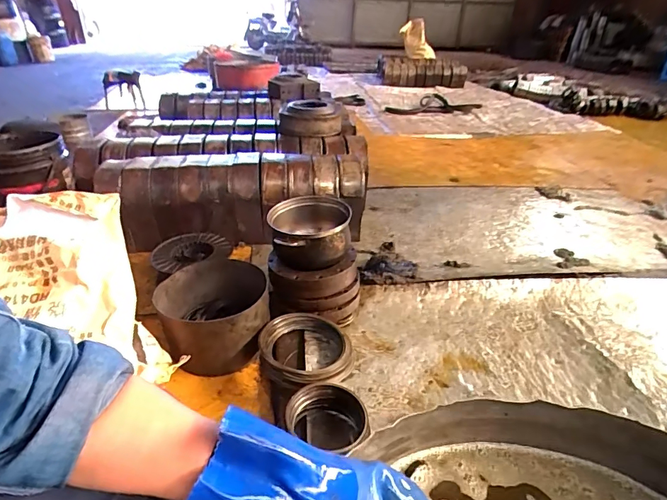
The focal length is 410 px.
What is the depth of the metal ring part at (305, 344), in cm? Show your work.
Edge pixels: (259, 348), (352, 348)
Real size: about 21.5 cm
Size in the image = 352 - 259 = 93 px
Distance = focal length * real size / size in the image = 410 * 21.5 / 93 = 94.8 cm
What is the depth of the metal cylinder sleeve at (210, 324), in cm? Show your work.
Edge pixels: (212, 258), (212, 376)
Real size: about 29.6 cm
Size in the image = 376 - 258 = 118 px
Distance = focal length * real size / size in the image = 410 * 29.6 / 118 = 102.8 cm
